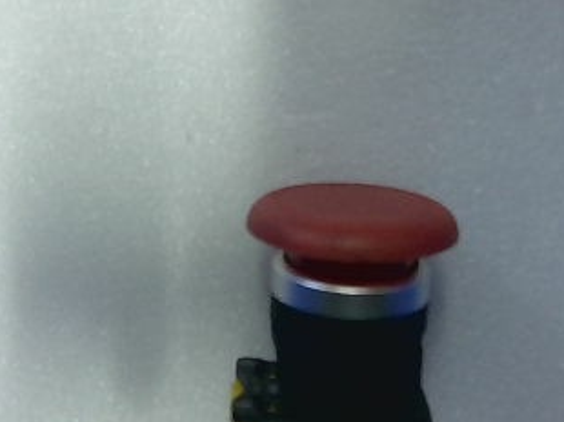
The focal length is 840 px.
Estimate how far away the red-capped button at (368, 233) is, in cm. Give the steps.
Actual size ≈ 3.6 cm
Edge pixels: (253, 233), (457, 233)
Apparent size = 457 − 253 = 204 px
Depth = focal length × actual size / apparent size = 840 × 3.6 / 204 = 14.8 cm
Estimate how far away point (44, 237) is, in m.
0.176
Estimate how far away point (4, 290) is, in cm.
17.8
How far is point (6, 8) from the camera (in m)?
0.170
